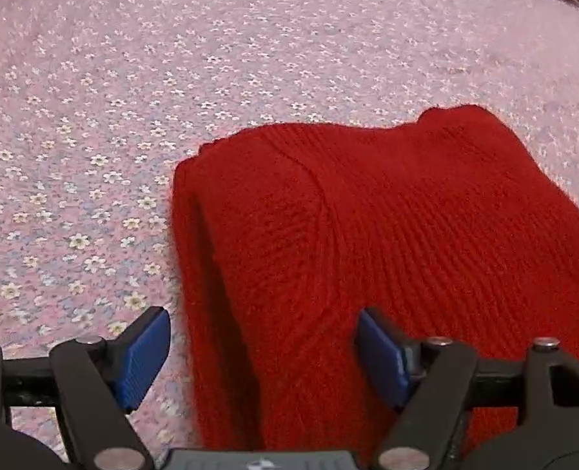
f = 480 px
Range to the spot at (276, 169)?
It's 22.6 cm away.

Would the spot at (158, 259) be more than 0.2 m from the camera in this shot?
yes

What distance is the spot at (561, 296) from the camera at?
Maybe 17.9 cm.

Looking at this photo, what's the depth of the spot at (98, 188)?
It's about 28.7 cm away.

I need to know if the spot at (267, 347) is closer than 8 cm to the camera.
no

